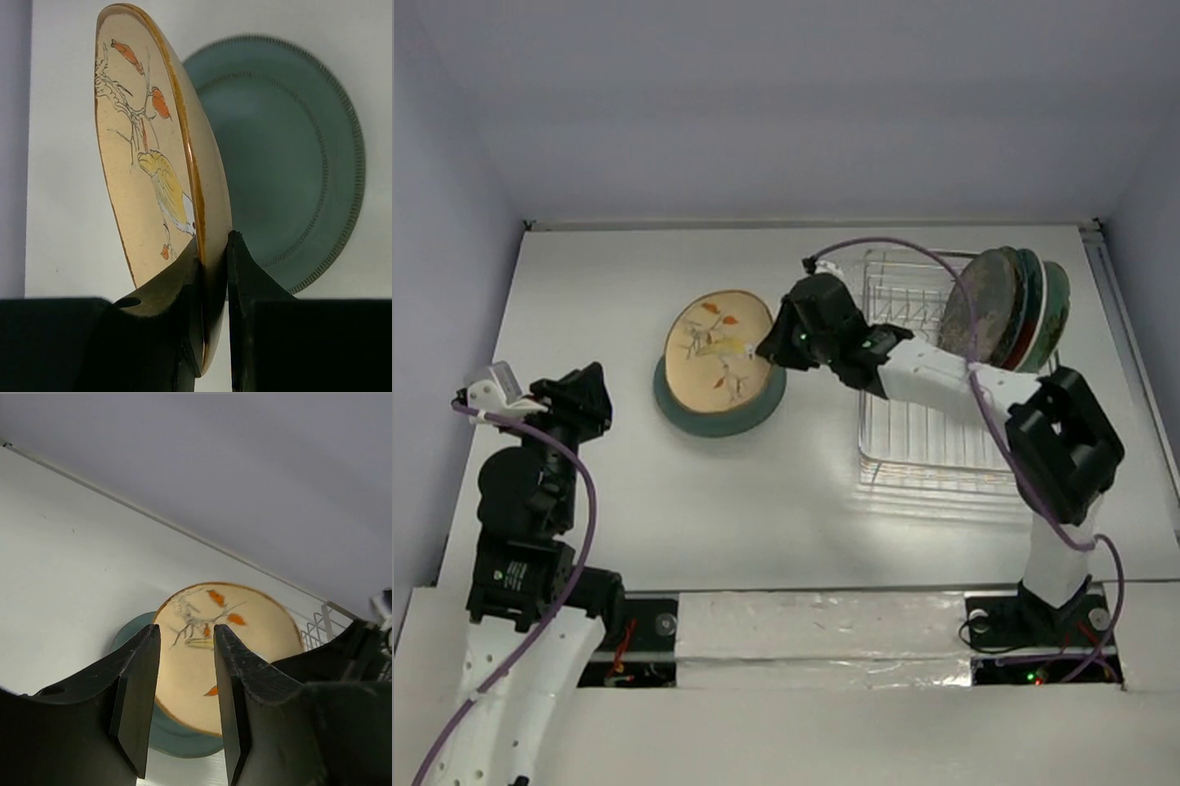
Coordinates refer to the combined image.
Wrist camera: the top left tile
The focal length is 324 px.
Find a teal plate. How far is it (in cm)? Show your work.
Position in the image: (295, 163)
Opposite edges: (253, 35), (325, 270)
Apparent size = √((325 - 253)² + (270 - 35)²) = 246 px
Physical size ≈ 19.7 cm
Depth = focal length · physical size / apparent size = 324 · 19.7 / 246 = 25.9 cm
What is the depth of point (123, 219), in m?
0.226
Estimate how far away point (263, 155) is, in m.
0.264
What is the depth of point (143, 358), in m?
0.044
